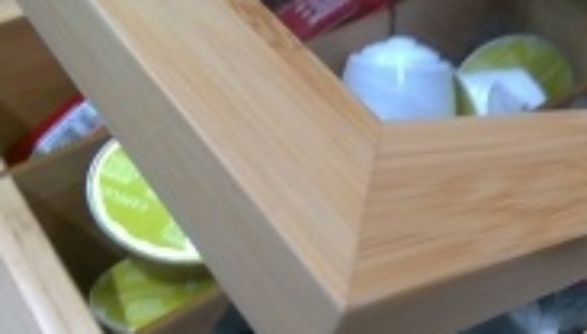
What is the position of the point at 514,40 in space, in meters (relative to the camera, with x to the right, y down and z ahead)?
(0.087, -0.051, 0.268)

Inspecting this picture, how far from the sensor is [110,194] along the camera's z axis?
0.701 feet

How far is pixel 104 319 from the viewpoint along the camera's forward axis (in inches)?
8.24

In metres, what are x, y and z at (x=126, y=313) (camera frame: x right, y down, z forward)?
(-0.046, 0.042, 0.209)

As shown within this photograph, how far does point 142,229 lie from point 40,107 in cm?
11.1

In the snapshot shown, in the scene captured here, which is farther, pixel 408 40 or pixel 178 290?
pixel 408 40

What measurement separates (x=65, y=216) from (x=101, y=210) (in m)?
0.03

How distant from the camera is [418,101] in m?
0.24

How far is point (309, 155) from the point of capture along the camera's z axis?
0.278 ft

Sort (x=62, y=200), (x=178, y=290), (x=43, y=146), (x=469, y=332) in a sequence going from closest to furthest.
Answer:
(x=469, y=332) < (x=178, y=290) < (x=62, y=200) < (x=43, y=146)

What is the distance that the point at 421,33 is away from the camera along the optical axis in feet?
0.90

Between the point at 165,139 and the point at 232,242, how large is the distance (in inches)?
0.66

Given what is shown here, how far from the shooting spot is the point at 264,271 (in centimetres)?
7.6

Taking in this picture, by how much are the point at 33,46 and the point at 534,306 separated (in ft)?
0.66

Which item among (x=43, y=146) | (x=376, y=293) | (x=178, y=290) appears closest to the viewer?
(x=376, y=293)

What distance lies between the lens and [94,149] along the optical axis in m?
0.23

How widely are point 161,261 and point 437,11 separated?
0.14 m

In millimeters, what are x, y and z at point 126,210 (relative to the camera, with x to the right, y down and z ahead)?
(-46, 13, 211)

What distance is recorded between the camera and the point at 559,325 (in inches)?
7.61

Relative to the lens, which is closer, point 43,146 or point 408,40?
point 408,40

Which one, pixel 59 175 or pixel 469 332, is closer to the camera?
pixel 469 332

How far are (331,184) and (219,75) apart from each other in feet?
0.07

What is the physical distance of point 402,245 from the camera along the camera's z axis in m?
0.08
